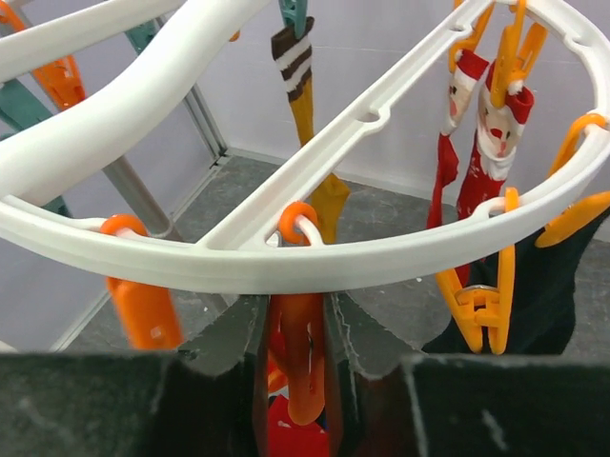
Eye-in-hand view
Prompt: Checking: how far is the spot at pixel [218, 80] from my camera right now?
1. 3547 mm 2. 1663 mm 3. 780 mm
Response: 3. 780 mm

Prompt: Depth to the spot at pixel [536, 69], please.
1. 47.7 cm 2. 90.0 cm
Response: 1. 47.7 cm

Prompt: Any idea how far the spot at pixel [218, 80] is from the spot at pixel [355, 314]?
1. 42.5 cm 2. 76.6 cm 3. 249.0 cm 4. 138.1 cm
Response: 2. 76.6 cm

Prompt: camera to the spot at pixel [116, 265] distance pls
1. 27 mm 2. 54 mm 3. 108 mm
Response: 3. 108 mm

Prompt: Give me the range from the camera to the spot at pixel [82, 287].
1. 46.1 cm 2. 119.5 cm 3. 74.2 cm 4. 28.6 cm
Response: 3. 74.2 cm

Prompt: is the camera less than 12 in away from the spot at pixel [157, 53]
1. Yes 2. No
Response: 1. Yes

